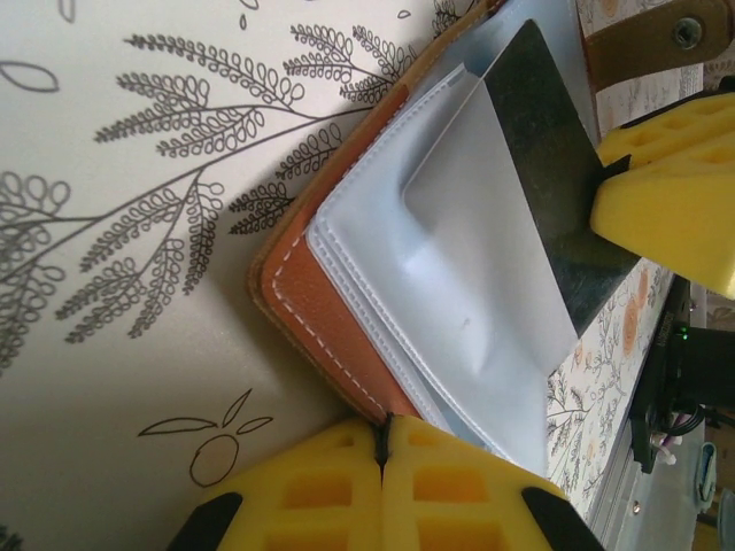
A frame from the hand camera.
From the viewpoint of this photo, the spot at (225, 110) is 7 centimeters away.
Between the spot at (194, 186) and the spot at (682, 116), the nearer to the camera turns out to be the spot at (194, 186).
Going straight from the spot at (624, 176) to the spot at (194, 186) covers 11 centimeters.
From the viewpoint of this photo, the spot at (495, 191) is 11 centimeters away.
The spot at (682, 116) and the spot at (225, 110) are 14 centimeters apart.
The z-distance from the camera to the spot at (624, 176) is 12 centimeters.
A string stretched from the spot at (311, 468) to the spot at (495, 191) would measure 7 centimeters.
